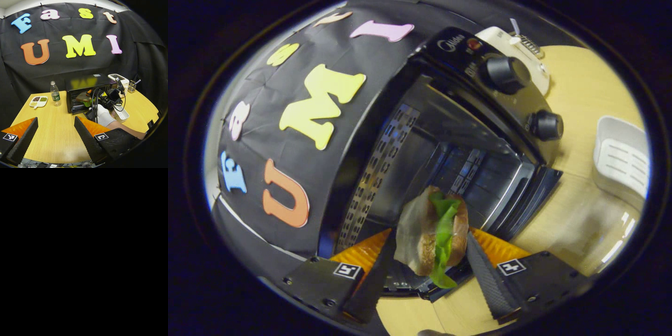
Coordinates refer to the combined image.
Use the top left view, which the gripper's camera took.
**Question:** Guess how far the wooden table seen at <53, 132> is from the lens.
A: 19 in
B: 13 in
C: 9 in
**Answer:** B

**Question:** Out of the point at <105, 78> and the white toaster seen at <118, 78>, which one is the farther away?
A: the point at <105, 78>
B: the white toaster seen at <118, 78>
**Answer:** A

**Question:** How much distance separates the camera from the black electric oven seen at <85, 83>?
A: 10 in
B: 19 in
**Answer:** B

